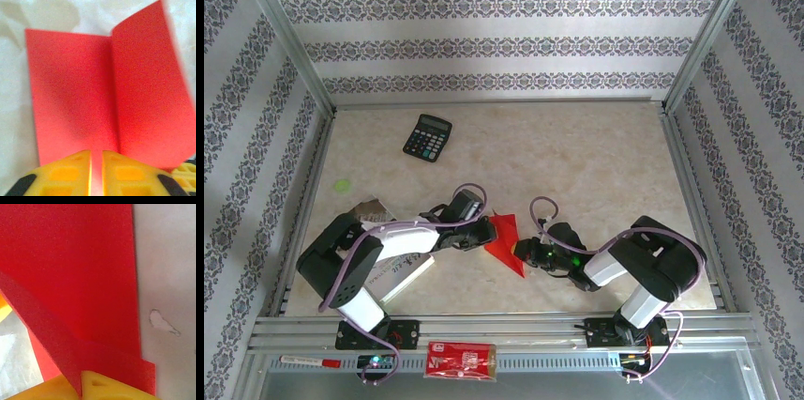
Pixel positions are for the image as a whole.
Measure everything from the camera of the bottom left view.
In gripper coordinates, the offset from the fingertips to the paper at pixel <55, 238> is 1cm left, 5cm up and 3cm forward.
